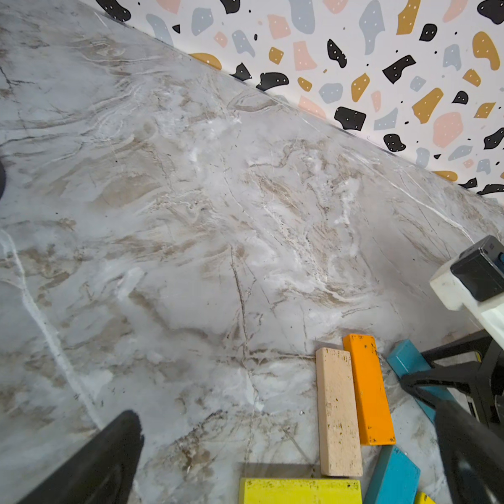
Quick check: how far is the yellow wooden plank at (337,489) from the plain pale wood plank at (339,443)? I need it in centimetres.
2.7 centimetres
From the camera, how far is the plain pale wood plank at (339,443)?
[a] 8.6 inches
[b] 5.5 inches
a
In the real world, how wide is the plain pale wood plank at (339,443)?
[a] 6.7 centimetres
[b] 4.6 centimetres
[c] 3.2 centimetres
c
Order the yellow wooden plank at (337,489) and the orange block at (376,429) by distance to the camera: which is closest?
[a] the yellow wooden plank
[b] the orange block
a
